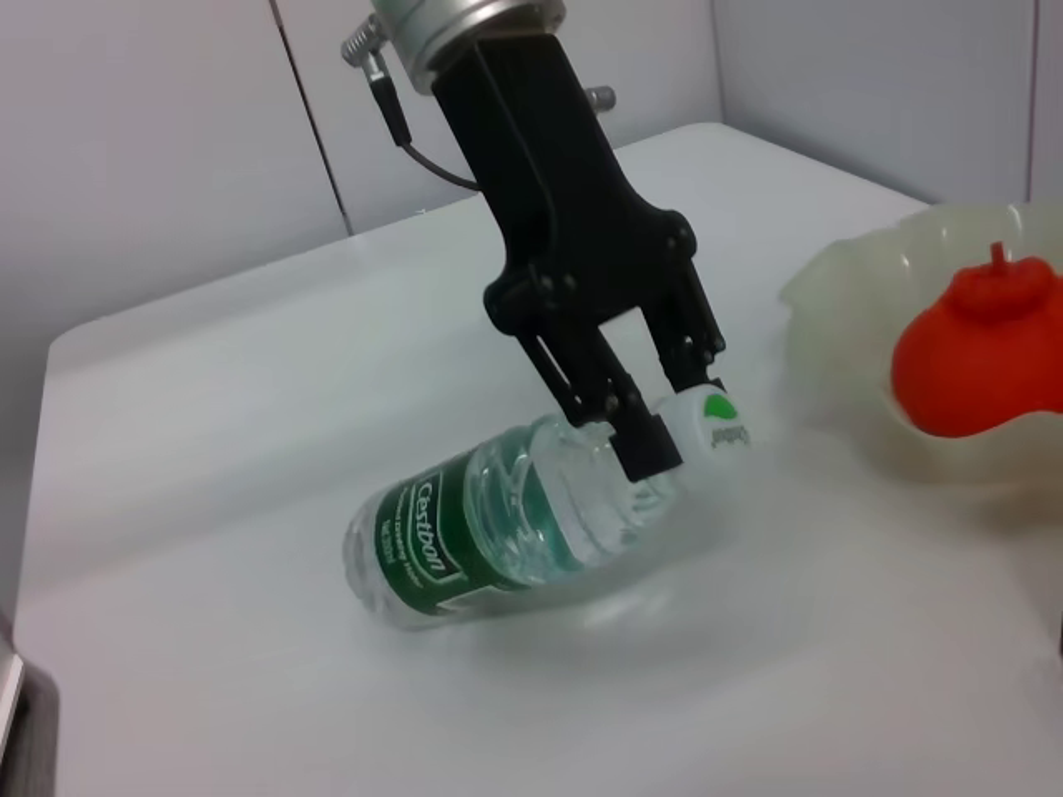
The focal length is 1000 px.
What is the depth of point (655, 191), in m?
0.81
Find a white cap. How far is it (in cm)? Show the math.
Position in the image: (703, 422)
Edges: (681, 394), (720, 472)
Apparent size = √((720 − 681)² + (472 − 394)²) = 87 px
True size ≈ 3.0 cm
Depth = focal length × true size ÷ apparent size = 1000 × 3.0 ÷ 87 = 34.5 cm
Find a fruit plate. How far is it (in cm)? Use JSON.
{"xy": [866, 286], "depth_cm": 52.8}
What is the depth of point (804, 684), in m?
0.37
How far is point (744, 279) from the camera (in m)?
0.65
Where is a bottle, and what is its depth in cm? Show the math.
Position in the image: (537, 507)
Edges: (516, 429), (576, 575)
Apparent size = √((576 − 516)² + (575 − 429)²) = 158 px
True size ≈ 5.9 cm
Depth = focal length × true size ÷ apparent size = 1000 × 5.9 ÷ 158 = 37.3 cm
